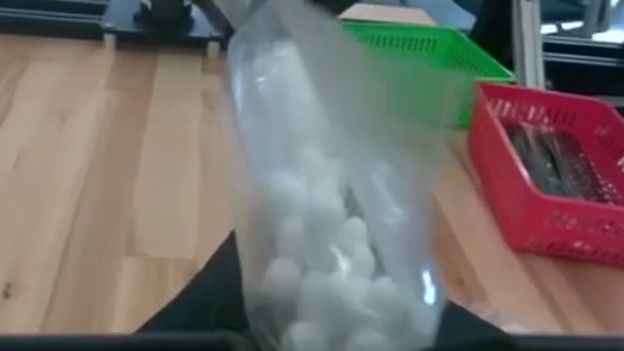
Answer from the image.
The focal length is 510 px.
Need depth of the point at (x=592, y=25) from the camera. -> 2458 mm
I'd like to know how much farther the point at (x=156, y=191) is than the point at (x=311, y=141) from where the camera is. -> 269 mm
In this picture, how far from the camera is the point at (x=83, y=325)? -> 256 mm
I'd like the distance from the camera to the point at (x=24, y=294). -> 262 mm
